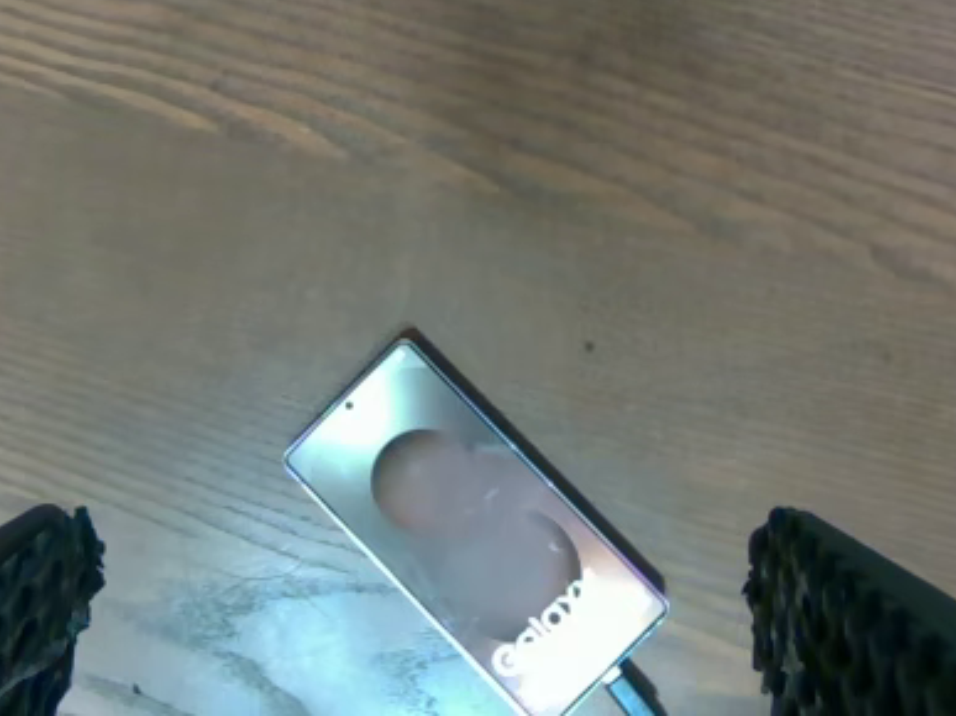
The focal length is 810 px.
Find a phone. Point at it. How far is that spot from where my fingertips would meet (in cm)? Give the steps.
Where the fingertips would meet: pixel (418, 556), depth ~ 9.5 cm
Phone: pixel (537, 591), depth ~ 34.4 cm
Ahead = object depth - fingertip depth = 34.4 - 9.5 = 24.9 cm
Right of the fingertips ~ 4.9 cm
Down from the fingertips ~ 10.3 cm
Distance = sqrt(ahead**2 + right**2 + down**2) = sqrt(24.9**2 + 4.9**2 + 10.3**2) = 27.4 cm
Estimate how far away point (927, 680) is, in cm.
6.8
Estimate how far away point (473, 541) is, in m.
0.35
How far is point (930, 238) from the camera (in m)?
0.36
